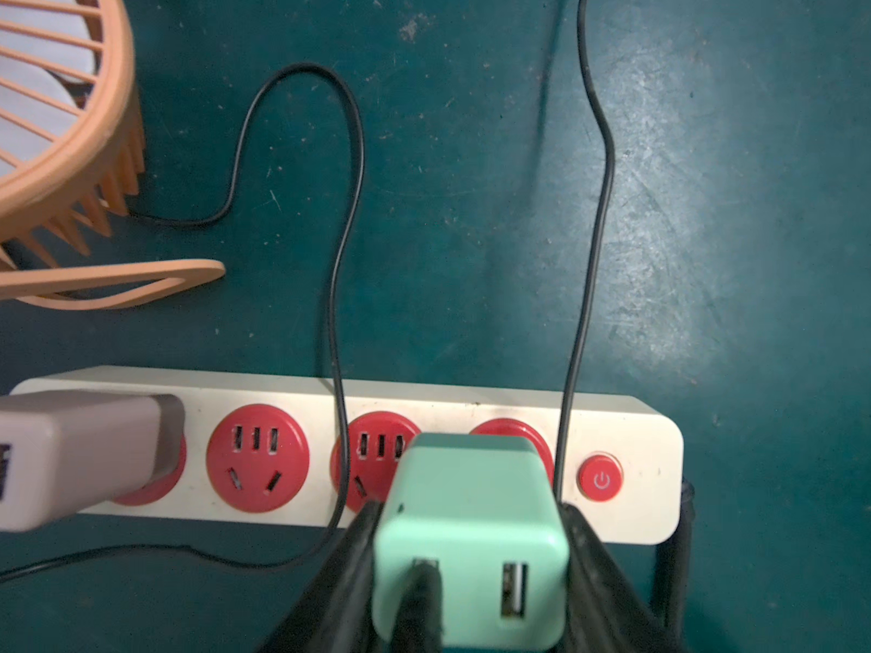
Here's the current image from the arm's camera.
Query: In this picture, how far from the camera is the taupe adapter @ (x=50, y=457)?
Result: 0.089 m.
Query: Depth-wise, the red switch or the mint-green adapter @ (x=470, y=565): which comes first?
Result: The mint-green adapter.
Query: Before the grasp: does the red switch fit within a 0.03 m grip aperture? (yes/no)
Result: Yes.
